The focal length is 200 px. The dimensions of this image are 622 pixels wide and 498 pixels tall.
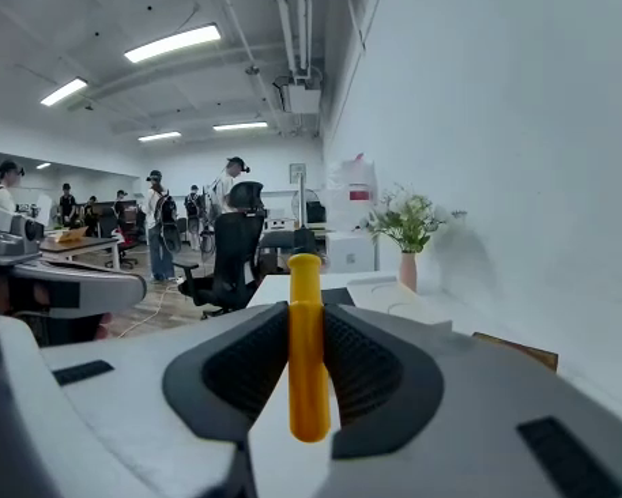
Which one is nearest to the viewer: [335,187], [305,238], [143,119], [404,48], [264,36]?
[305,238]

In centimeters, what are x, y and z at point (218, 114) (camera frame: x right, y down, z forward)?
(-215.7, -300.9, 385.2)

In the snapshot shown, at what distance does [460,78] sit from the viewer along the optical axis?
361 millimetres

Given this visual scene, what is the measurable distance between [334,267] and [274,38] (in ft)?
10.50

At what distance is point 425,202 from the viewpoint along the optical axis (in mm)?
480

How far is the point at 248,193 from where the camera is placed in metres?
1.33

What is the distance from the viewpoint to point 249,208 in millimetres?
1359

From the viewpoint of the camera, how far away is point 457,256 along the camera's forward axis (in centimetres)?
53.8

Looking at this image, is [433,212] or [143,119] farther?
[143,119]

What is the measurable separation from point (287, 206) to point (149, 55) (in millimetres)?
3955

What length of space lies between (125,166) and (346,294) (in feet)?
21.13

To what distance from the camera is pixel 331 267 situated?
1.31 meters

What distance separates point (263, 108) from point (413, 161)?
14.692ft

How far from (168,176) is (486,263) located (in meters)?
6.11

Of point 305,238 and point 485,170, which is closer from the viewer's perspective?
point 305,238

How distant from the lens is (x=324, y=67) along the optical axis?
2474 millimetres

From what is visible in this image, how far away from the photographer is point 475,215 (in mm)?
448

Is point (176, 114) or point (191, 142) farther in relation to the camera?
point (191, 142)

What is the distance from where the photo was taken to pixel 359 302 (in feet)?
1.48

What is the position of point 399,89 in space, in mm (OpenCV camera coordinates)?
(400, -684, 697)

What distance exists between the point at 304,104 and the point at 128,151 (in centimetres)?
491.1

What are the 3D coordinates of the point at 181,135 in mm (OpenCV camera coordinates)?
(-3268, -2722, 4124)

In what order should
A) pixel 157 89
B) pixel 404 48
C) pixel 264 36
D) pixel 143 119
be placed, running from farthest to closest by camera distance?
pixel 143 119 > pixel 157 89 > pixel 264 36 > pixel 404 48
